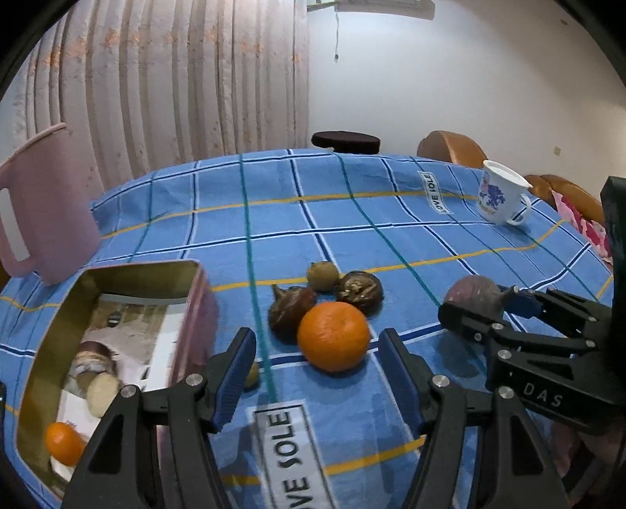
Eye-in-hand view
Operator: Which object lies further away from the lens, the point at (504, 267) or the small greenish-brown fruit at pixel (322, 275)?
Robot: the point at (504, 267)
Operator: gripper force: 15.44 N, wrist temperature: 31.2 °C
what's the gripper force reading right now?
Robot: the gripper force is 15.44 N.
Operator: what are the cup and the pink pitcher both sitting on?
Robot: a blue checked tablecloth
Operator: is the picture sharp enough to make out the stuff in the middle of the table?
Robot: yes, the things in the middle of the table are reasonably clear.
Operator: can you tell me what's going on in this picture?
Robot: a table with a blue checked cloth holds an orange, some brownish fruits, an open tin, a pink pitcher and a white cup, with black gripper fingers reaching in from the bottom and another black gripper at the right.
